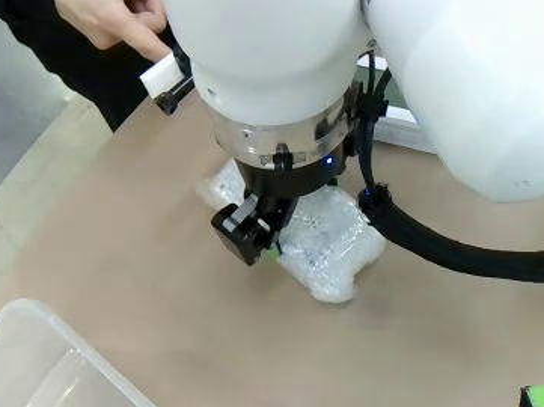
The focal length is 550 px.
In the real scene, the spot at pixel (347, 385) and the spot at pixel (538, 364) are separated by 7 inches, point to point.
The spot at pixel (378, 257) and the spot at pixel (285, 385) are 6 inches apart.
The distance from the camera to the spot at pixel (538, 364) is 16 inches.
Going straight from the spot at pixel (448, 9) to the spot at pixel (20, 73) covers 85 inches.
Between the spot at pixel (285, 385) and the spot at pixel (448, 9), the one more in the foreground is the spot at pixel (448, 9).
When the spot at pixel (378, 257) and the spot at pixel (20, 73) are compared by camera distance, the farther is the spot at pixel (20, 73).
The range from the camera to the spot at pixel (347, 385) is 18 inches.
